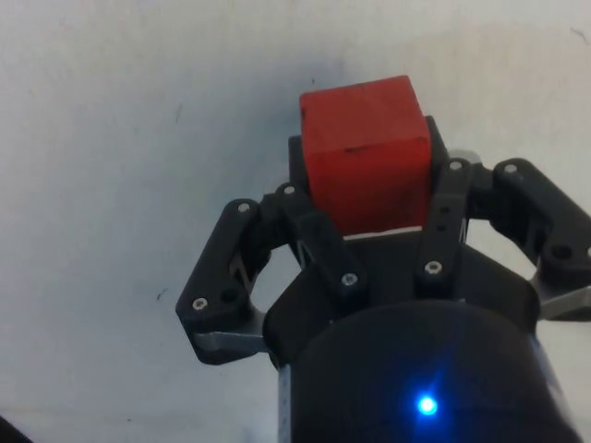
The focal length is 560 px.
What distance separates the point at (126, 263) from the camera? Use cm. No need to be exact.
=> Around 42 centimeters.
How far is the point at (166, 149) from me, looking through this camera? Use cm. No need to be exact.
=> Roughly 35 centimeters from the viewpoint.
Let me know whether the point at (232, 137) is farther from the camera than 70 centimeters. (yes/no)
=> No
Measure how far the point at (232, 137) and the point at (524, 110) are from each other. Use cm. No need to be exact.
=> Looks like 18 centimeters.
